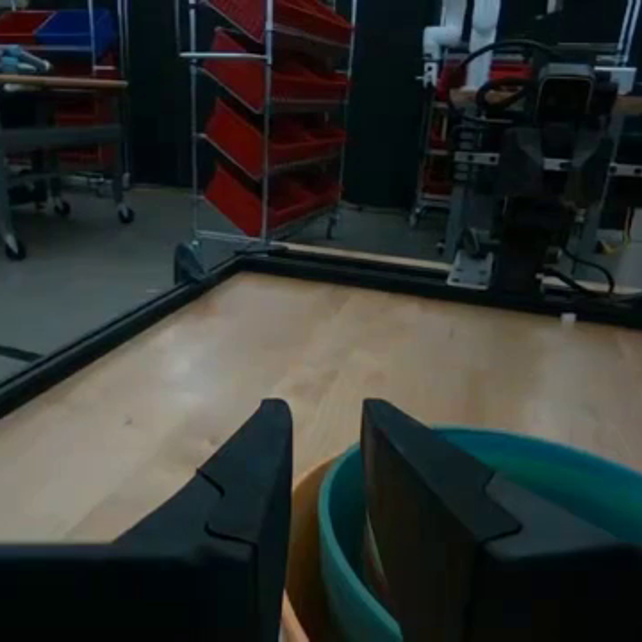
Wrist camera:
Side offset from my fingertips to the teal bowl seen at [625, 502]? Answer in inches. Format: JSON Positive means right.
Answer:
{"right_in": 5.0}
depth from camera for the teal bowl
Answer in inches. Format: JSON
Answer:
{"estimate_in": 9.0}
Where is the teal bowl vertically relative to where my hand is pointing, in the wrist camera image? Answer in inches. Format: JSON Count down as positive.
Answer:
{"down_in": 3.5}
